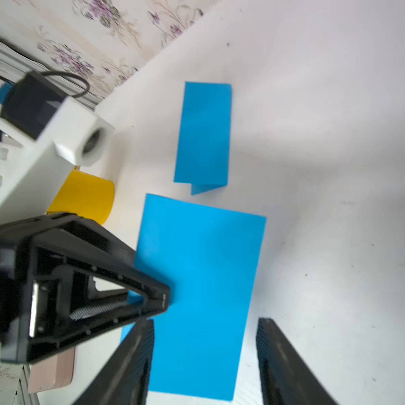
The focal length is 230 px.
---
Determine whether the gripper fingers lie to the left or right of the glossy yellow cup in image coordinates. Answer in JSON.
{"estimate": "right"}

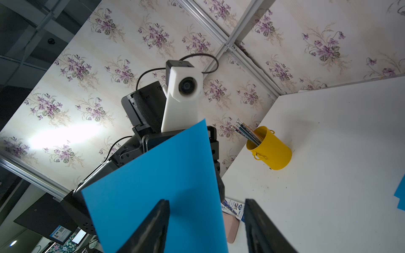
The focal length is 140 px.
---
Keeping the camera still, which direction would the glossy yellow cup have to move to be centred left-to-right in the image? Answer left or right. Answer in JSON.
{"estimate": "left"}

